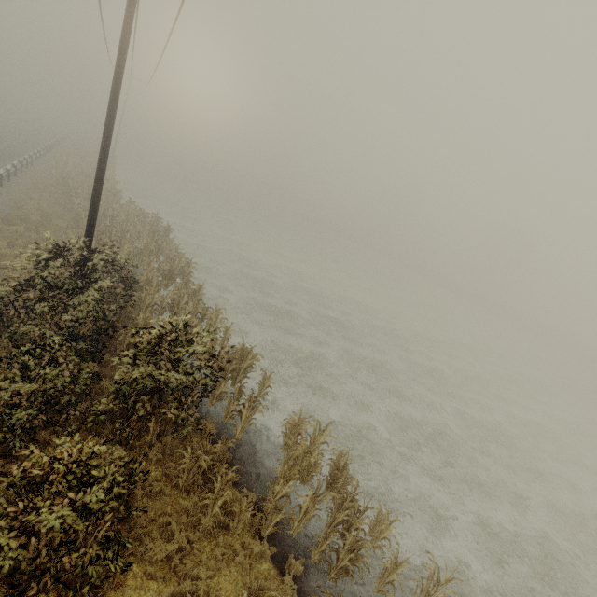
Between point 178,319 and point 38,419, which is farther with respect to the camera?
point 178,319

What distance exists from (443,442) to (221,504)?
11379 millimetres

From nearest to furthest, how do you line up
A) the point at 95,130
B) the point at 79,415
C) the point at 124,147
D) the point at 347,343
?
the point at 79,415 → the point at 347,343 → the point at 95,130 → the point at 124,147

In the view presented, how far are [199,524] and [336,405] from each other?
762cm

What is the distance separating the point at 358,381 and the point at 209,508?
1077 cm

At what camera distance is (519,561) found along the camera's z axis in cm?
981

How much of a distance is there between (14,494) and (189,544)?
12.2ft

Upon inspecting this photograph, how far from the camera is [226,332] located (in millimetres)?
13594

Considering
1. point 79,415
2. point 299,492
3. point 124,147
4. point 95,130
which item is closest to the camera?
point 79,415

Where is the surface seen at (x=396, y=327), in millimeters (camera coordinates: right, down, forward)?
(8788, 2624, 26656)

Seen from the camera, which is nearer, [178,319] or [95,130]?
[178,319]

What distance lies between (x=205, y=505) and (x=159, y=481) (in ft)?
5.07

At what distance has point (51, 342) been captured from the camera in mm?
7527

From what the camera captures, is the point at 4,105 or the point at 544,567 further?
the point at 4,105

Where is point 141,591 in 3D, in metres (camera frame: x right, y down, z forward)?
(-3.05, 5.70, 5.80)

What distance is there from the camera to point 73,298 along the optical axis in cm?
924

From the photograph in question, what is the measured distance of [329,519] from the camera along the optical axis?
8.08 meters

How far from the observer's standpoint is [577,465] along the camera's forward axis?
1688 cm

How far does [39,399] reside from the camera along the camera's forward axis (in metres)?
6.86
